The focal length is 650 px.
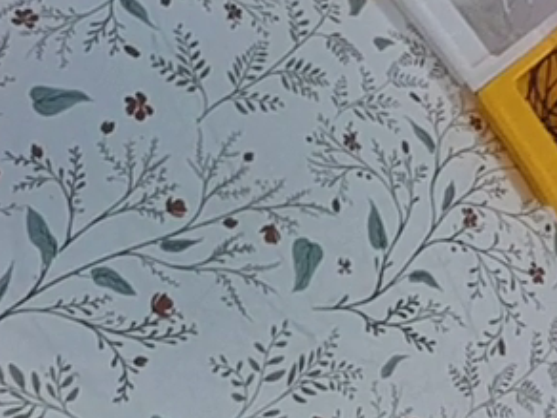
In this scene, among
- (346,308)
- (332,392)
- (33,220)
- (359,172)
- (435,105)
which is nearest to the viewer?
(33,220)

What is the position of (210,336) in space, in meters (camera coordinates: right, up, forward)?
(-0.033, -0.063, 0.314)

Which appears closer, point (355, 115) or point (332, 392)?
point (332, 392)

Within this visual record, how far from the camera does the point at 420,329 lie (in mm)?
385

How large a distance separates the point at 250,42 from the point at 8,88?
0.161m

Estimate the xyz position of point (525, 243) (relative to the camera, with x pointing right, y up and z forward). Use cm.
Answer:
(18.7, -2.7, 47.0)

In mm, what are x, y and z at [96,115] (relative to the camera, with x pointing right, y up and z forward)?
(-95, 49, 329)

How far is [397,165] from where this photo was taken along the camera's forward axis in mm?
430

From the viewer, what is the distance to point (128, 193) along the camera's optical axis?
0.322 metres

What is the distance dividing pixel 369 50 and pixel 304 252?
0.589 ft

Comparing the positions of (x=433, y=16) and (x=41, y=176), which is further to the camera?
(x=433, y=16)

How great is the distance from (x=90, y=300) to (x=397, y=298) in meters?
0.185

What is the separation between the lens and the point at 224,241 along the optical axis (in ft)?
1.115

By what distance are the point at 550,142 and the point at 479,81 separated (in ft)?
0.235

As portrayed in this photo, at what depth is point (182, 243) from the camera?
1.069 ft

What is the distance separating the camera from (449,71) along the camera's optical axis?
50.2 centimetres

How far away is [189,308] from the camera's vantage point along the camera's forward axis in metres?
0.315

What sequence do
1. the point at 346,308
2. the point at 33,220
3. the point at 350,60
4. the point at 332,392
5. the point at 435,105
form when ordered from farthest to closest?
1. the point at 435,105
2. the point at 350,60
3. the point at 346,308
4. the point at 332,392
5. the point at 33,220

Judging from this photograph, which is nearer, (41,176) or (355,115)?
(41,176)

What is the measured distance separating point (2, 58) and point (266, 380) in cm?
21.5

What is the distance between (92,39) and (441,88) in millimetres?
273

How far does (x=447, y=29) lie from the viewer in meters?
0.466

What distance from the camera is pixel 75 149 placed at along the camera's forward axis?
12.41 inches
